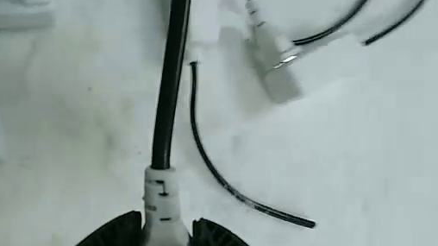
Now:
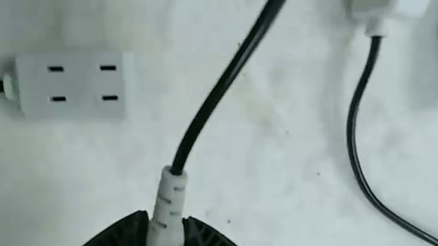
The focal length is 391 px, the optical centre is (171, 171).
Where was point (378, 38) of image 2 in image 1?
[194, 64]
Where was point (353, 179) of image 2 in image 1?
[213, 182]
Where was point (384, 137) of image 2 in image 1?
[228, 142]
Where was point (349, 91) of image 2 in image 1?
[188, 110]
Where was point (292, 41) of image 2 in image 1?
[132, 79]
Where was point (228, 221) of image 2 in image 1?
hidden
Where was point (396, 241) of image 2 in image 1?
[266, 229]
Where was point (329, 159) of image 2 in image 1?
[188, 168]
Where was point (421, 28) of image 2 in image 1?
[230, 53]
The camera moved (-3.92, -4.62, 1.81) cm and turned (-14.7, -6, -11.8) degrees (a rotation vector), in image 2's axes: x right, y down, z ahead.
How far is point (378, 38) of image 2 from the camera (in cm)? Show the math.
In image 1: (194, 64)
Lens distortion: small
Without the rotation = (194, 64) rotated by (14.7, 6, 11.8) degrees = (276, -44)
Shift in x = 276 − 378 = -102 px
Pixels from centre = 276 − 171 = 105 px
Depth = (focal length × move right − pixels from centre × move ahead) ÷ shift = (391 × (-3.92) − 105 × 1.81) ÷ (-102) = (-1532.72 − 190.05) ÷ (-102) = -1722.77 ÷ (-102) = 16.9 cm
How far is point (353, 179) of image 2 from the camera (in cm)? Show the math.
In image 1: (213, 182)
Lens distortion: small
Without the rotation = (213, 182) rotated by (14.7, 6, 11.8) degrees = (264, 93)
Shift in x = 264 − 353 = -89 px
Pixels from centre = 264 − 171 = 93 px
Depth = (focal length × move right − pixels from centre × move ahead) ÷ shift = (391 × (-3.92) − 93 × 1.81) ÷ (-89) = (-1532.72 − 168.33) ÷ (-89) = -1701.05 ÷ (-89) = 19.1 cm
